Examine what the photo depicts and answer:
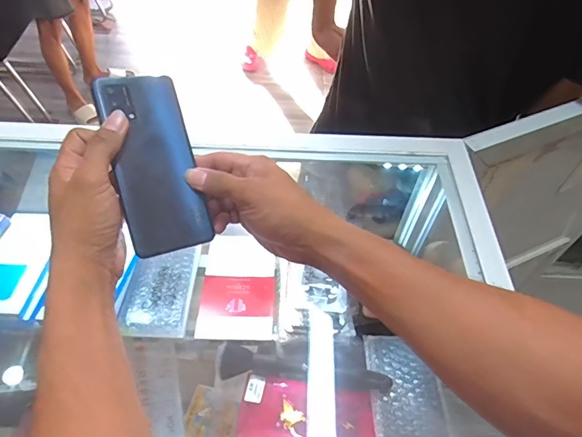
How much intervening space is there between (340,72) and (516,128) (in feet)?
1.031

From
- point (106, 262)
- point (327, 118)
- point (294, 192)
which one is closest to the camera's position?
point (106, 262)

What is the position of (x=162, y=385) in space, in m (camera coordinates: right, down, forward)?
(-0.206, 0.267, 0.690)

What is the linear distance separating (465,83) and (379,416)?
1.553 ft

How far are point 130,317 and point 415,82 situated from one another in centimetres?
53.3

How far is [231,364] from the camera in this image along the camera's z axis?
54.7cm

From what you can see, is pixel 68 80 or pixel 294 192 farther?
pixel 68 80

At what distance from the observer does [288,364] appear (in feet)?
1.833

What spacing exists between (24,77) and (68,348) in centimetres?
260.2

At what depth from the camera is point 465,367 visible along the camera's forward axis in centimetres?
30.7

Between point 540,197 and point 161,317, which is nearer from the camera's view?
point 161,317

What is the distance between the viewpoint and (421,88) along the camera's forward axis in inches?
25.96

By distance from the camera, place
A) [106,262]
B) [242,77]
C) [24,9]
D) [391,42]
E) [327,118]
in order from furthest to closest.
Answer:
[242,77] > [24,9] > [327,118] > [391,42] > [106,262]

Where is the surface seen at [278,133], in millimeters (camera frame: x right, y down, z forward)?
(-67, -454, 2315)

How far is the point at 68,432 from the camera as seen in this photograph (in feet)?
0.828

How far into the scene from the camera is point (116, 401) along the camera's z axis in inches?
11.02

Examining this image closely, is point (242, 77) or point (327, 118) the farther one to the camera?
point (242, 77)

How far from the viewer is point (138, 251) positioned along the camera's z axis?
360 mm

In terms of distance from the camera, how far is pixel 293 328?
1.893 feet

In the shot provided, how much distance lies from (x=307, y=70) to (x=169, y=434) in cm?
209.7

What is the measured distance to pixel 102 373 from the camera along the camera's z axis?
284mm

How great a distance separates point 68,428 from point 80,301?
8.6 centimetres

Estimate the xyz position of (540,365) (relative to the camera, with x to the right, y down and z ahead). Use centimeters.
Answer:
(16.8, 9.9, 29.0)
